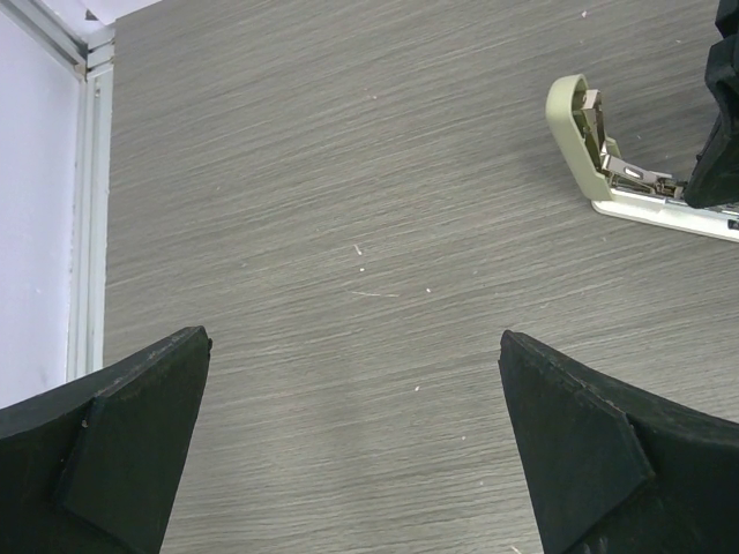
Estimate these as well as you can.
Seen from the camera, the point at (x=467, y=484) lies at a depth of 32.6 cm.
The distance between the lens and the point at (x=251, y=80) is 48.9 cm.
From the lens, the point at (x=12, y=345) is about 44.7 cm away.
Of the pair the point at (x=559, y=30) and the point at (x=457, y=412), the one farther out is the point at (x=559, y=30).
